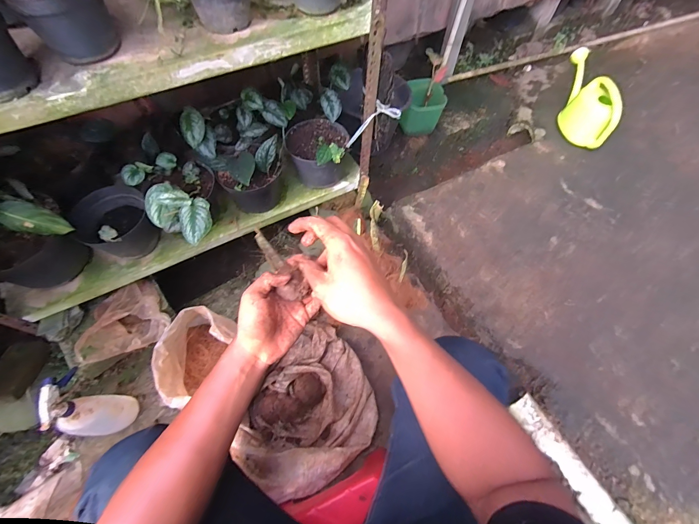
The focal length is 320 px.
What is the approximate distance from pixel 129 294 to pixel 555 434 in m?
1.20

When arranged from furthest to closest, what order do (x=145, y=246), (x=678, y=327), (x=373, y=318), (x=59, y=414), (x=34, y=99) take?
(x=678, y=327) > (x=145, y=246) > (x=59, y=414) > (x=34, y=99) > (x=373, y=318)

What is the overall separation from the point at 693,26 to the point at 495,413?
267.4 centimetres

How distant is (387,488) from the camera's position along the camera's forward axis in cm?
45.5

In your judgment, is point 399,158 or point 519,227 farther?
point 399,158

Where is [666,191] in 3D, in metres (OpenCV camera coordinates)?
(1.224, -0.275, 1.221)

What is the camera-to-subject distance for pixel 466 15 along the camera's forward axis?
1178mm

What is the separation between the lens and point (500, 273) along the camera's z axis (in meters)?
1.04

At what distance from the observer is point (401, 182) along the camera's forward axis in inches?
51.78

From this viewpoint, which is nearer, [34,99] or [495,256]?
[34,99]

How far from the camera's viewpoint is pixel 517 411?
0.88 meters

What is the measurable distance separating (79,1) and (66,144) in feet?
1.61

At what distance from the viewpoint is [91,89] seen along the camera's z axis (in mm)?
482

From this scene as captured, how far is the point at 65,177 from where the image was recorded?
83.6 centimetres

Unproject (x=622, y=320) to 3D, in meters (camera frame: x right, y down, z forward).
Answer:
(0.848, 0.181, 0.981)

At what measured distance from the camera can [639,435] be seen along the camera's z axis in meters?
0.84

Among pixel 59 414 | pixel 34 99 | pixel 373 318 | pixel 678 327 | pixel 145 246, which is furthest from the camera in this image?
pixel 678 327

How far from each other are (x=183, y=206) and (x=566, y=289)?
1.13m

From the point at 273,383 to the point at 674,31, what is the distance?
2674 millimetres

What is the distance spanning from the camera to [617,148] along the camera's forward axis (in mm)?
1313

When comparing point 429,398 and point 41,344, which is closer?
point 429,398

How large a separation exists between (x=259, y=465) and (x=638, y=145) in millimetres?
1810

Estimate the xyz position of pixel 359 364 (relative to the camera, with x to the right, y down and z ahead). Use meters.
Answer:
(0.027, 0.272, 0.837)
